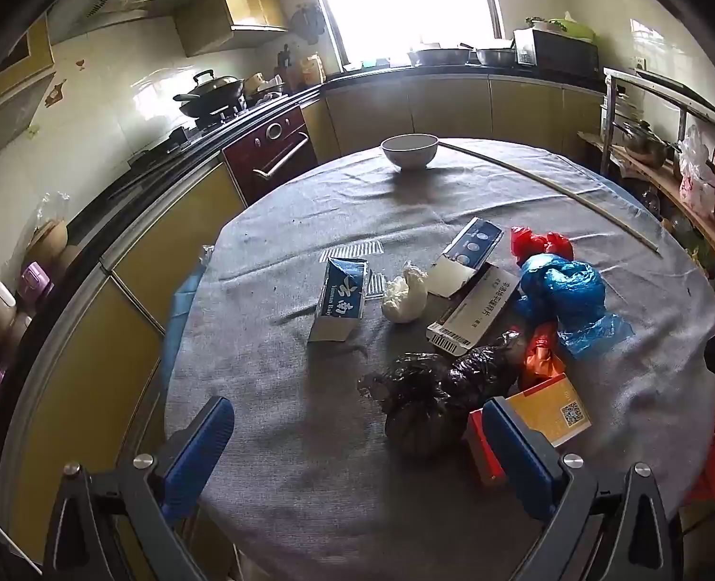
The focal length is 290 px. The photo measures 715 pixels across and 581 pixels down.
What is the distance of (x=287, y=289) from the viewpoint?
14.66 inches

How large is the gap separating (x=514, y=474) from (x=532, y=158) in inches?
26.57

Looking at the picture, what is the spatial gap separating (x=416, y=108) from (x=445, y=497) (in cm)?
158.2

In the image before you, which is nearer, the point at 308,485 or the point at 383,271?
the point at 308,485

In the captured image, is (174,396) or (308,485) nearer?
(308,485)

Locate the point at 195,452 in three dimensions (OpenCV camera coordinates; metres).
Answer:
(-0.052, 0.050, 0.072)

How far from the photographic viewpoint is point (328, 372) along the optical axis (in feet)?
0.889

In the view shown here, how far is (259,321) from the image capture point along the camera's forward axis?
0.341 meters

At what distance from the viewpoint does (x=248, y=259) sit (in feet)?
1.469

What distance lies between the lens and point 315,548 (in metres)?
0.154

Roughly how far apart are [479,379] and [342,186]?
479 mm

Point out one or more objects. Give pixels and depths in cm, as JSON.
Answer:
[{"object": "red bag", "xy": [530, 243], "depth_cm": 27.4}, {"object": "small blue carton", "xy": [340, 298], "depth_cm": 26.6}, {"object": "long thin stick", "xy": [560, 189], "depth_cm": 41.5}, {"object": "white wad", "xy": [404, 298], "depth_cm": 27.6}, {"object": "orange box", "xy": [552, 407], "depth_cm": 15.3}, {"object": "black bag", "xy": [418, 407], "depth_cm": 18.4}]

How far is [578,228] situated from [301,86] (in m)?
1.980

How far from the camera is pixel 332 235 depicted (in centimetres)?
43.8

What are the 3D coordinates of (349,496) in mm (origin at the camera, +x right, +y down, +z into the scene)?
(-6, 157, 184)

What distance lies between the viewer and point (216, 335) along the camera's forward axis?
0.340 m

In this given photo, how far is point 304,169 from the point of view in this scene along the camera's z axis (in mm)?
1084

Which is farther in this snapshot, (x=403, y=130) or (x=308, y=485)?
(x=403, y=130)
